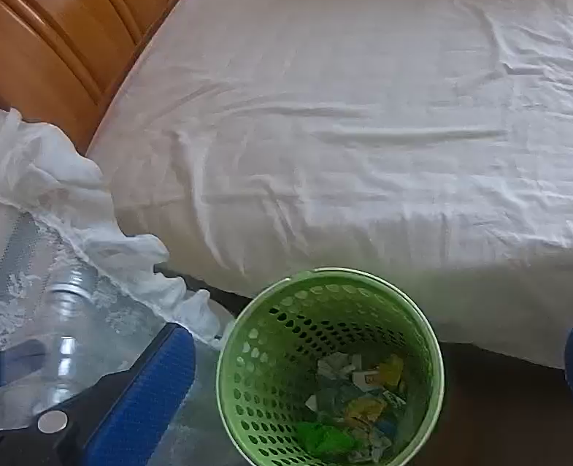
Prompt: What's the depth of the spot at (97,98) in this frame?
Response: About 888 mm.

Prompt: Camera distance of the bin at (331,378)?
Response: That's 686 mm.

Prompt: Find the bed. Give the pixel, then the depth in millimeters.
Response: (489,130), 584 mm

